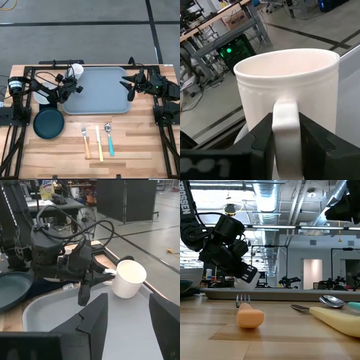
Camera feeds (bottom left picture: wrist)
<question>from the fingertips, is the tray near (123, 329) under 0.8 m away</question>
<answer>yes</answer>
